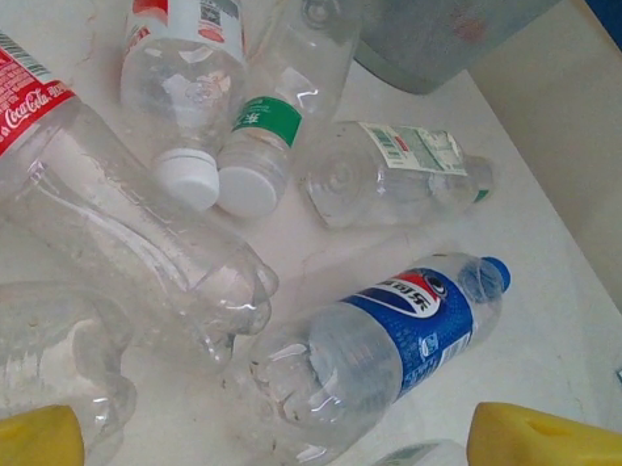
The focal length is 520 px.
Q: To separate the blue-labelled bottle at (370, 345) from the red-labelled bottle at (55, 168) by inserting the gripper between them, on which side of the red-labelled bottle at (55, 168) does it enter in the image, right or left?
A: Right
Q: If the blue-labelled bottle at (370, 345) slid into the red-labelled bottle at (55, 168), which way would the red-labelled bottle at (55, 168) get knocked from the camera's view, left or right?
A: Left
